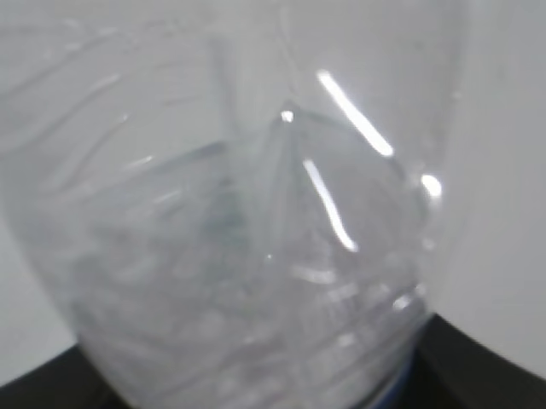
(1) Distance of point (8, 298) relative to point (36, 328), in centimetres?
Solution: 2.2 cm
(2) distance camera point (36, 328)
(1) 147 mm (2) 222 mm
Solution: (2)
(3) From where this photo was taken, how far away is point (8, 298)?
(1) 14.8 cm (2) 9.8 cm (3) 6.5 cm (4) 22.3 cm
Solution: (4)
